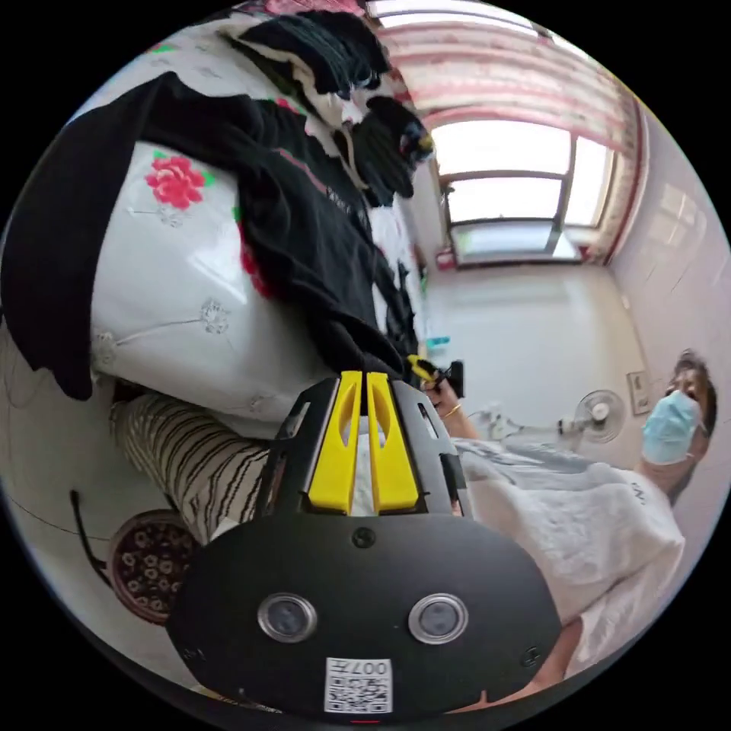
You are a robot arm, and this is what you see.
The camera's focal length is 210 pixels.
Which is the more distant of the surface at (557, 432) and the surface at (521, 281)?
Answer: the surface at (521, 281)
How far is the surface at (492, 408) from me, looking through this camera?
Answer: about 1.78 m
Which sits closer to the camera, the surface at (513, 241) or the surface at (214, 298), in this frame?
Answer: the surface at (214, 298)
